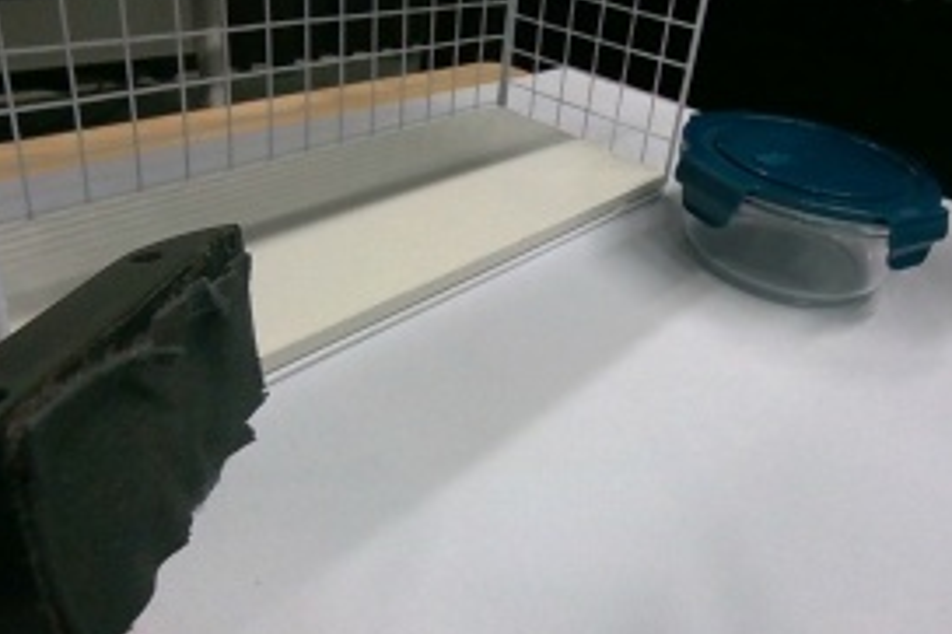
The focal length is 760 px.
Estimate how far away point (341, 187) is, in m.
0.432
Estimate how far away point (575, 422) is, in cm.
30.9
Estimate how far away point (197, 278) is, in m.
0.078
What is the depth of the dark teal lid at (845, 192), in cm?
40.6
